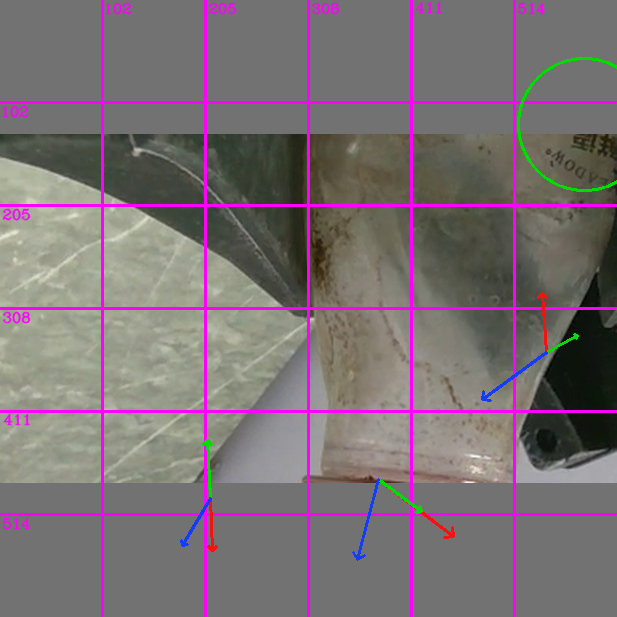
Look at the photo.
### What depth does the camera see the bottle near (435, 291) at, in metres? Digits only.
0.111

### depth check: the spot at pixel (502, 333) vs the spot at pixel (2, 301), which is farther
spot at pixel (2, 301)

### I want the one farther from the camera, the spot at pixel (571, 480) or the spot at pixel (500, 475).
spot at pixel (571, 480)

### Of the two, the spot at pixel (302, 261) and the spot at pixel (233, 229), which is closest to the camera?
spot at pixel (233, 229)

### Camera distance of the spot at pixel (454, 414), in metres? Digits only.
0.109

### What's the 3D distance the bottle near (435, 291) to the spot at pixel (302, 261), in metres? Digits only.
0.029

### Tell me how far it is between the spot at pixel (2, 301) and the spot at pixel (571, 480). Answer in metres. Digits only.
0.488

